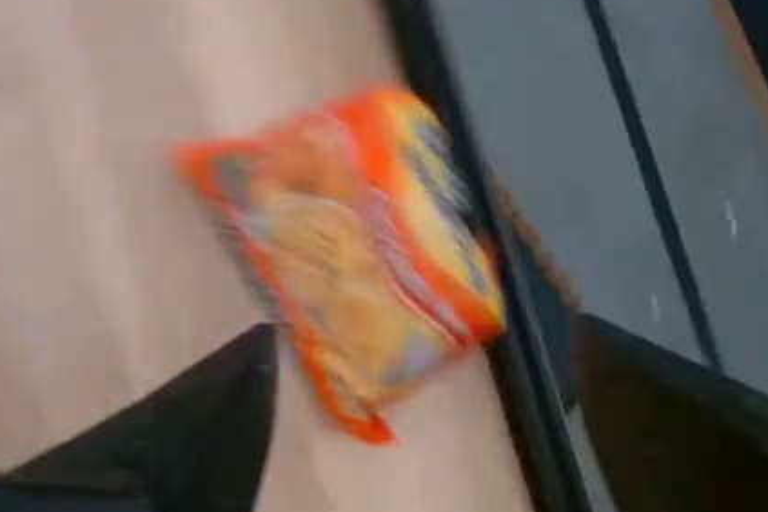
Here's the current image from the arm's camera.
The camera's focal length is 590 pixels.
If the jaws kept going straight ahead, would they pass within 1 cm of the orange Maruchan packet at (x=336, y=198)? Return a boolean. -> False
